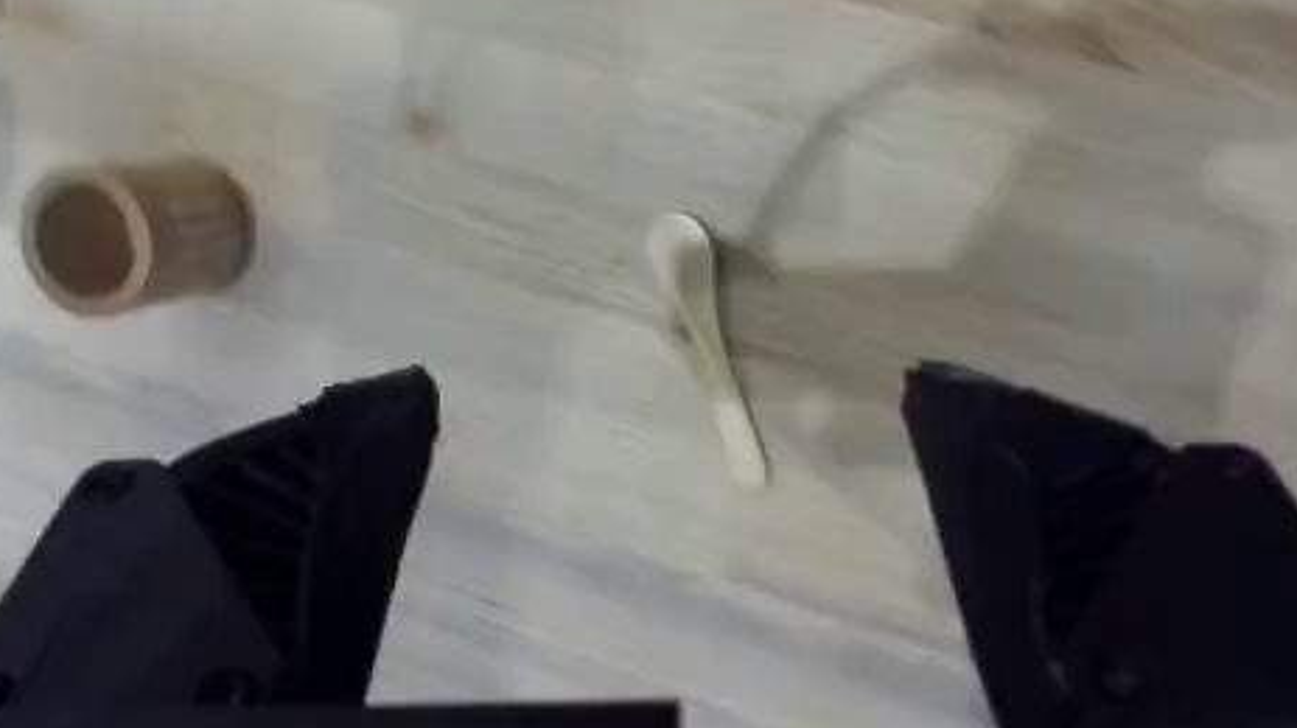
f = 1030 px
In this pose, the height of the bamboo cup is 5.7 cm.
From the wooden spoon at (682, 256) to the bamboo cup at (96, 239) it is 22.9 cm.
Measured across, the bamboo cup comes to 5.1 cm.
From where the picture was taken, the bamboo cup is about 40.0 cm away.
